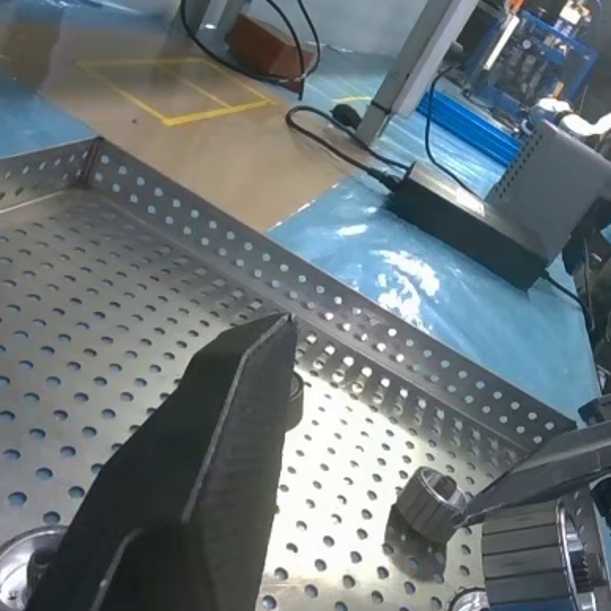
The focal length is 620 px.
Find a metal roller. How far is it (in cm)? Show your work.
Position in the image: (430, 499)
Edges: (416, 531), (448, 478)
Size in the image = sqrt((448 - 416)^2 + (531 - 478)^2) = 62 px
True size: about 3.1 cm
Distance from the camera = focal length * true size / size in the image = 620 * 3.1 / 62 = 31.0 cm
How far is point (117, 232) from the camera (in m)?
0.409
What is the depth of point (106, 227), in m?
0.408
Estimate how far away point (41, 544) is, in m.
0.198
